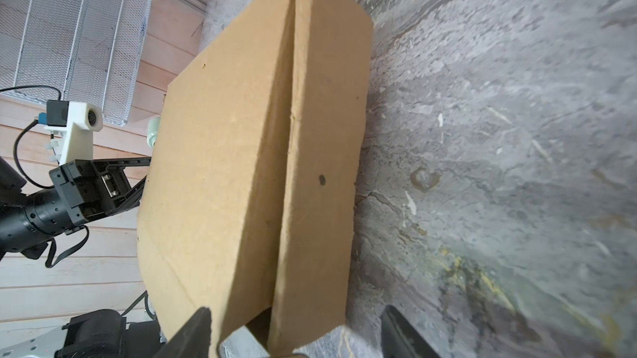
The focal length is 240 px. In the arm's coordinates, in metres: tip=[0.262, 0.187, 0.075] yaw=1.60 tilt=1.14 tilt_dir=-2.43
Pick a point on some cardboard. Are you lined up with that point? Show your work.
Cardboard: pixel (245, 210)
Where the gripper would land, going straight down: (386, 303)
Error right in the image ≈ -0.013 m
Error up in the image ≈ 0.041 m
Image right, in the arm's axes = (cos(yaw), sin(yaw)) = (cos(1.60), sin(1.60)) = (-0.029, 1.000)
Image up, in the arm's axes = (-sin(yaw), cos(yaw)) = (-1.000, -0.029)
Move = error right × image right + error up × image up = -0.013 × (-0.029, 1.000) + 0.041 × (-1.000, -0.029) = (-0.041, -0.014) m
Goal = tip + move = (0.262, 0.187) + (-0.041, -0.014) = (0.221, 0.173) m
Length of the move = √((-0.041)² + (-0.014)²) = 0.043 m
Lined up (within 0.02 m)? 0.043 ≥ 0.02, so no
